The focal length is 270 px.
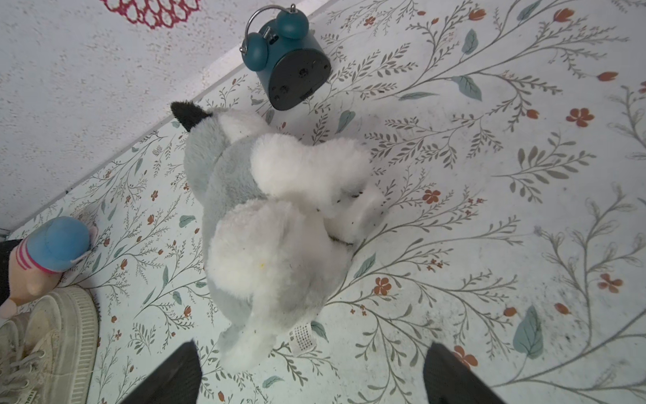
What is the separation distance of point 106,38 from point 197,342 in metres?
0.446

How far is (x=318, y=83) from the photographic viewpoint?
35.0 centimetres

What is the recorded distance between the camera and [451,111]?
27.3 cm

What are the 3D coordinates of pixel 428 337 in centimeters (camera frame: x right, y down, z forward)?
(8.4, 10.2, 21.5)

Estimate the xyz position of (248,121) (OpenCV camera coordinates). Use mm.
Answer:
(-76, -76, 268)

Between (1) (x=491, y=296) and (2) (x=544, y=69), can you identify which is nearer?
(1) (x=491, y=296)

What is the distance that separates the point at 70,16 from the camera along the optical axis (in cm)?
37.1

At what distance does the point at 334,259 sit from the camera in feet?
0.745

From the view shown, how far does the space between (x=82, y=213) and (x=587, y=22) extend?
0.770 meters

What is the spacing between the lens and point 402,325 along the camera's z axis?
225 mm

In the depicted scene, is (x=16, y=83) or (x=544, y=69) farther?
(x=16, y=83)

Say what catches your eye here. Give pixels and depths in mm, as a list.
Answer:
- plush dog (277, 231): 159 mm

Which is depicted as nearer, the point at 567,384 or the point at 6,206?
the point at 567,384

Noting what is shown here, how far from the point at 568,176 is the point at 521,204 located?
0.125 feet

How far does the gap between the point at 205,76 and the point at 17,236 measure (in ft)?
1.896

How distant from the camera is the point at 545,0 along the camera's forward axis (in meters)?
0.275

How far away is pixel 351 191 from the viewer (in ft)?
0.605

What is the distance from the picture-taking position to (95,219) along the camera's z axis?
474 mm
